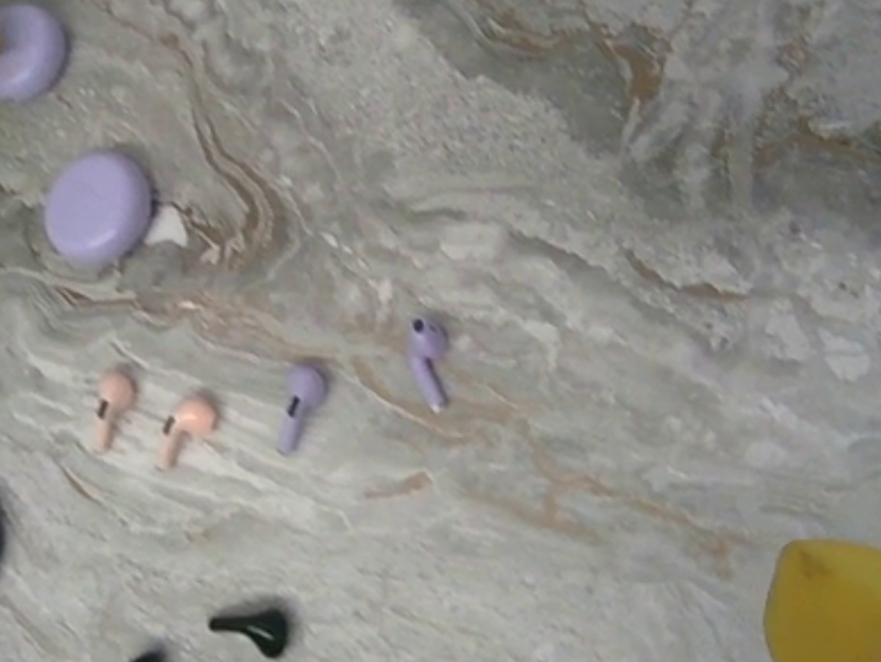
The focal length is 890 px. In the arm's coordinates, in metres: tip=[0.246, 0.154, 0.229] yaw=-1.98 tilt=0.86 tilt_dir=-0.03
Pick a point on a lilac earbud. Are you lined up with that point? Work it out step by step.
Lilac earbud: at (429, 341)
Going straight down, the gripper lands at: (601, 573)
Offset right in the image ≈ -0.048 m
Offset up in the image ≈ 0.078 m
Image right, in the arm's axes = (cos(yaw), sin(yaw)) = (cos(-1.98), sin(-1.98)) = (-0.398, -0.917)
Image up, in the arm's axes = (-sin(yaw), cos(yaw)) = (0.917, -0.398)
Move = offset right × image right + offset up × image up = -0.048 × (-0.398, -0.917) + 0.078 × (0.917, -0.398) = (0.091, 0.013) m
Goal = tip + move = (0.246, 0.154) + (0.091, 0.013) = (0.337, 0.167) m
Distance to move = √(0.091² + 0.013²) = 0.092 m
Lined up (within 0.02 m)? 0.092 ≥ 0.02, so no
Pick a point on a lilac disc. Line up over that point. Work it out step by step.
Lilac disc: at (98, 205)
Going straight down, the gripper lands at: (601, 573)
Offset right in the image ≈ -0.184 m
Offset up in the image ≈ 0.149 m
Image right, in the arm's axes = (cos(yaw), sin(yaw)) = (cos(-1.98), sin(-1.98)) = (-0.398, -0.917)
Image up, in the arm's axes = (-sin(yaw), cos(yaw)) = (0.917, -0.398)
Move = offset right × image right + offset up × image up = -0.184 × (-0.398, -0.917) + 0.149 × (0.917, -0.398) = (0.210, 0.109) m
Goal = tip + move = (0.246, 0.154) + (0.210, 0.109) = (0.456, 0.263) m
Distance to move = √(0.210² + 0.109²) = 0.237 m
Lined up before moving (within 0.02 m)? 0.237 ≥ 0.02, so no
